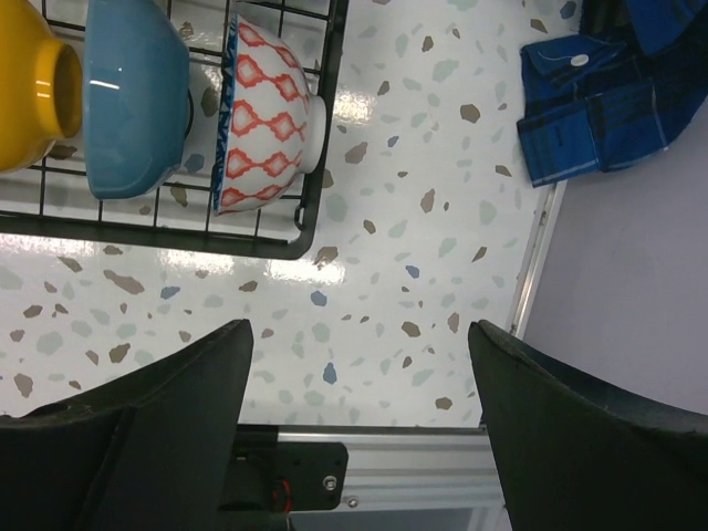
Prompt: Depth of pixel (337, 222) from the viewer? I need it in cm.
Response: Roughly 36.3 centimeters.

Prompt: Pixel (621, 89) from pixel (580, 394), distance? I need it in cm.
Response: It comes to 35.1 centimeters.

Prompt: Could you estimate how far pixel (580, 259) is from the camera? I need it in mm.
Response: Around 417 millimeters.

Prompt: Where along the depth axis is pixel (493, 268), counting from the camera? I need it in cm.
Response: Maybe 40.8 centimeters.

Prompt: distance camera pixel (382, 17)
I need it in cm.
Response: Approximately 32.8 centimeters.

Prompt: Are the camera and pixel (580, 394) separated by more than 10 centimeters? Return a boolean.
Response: false

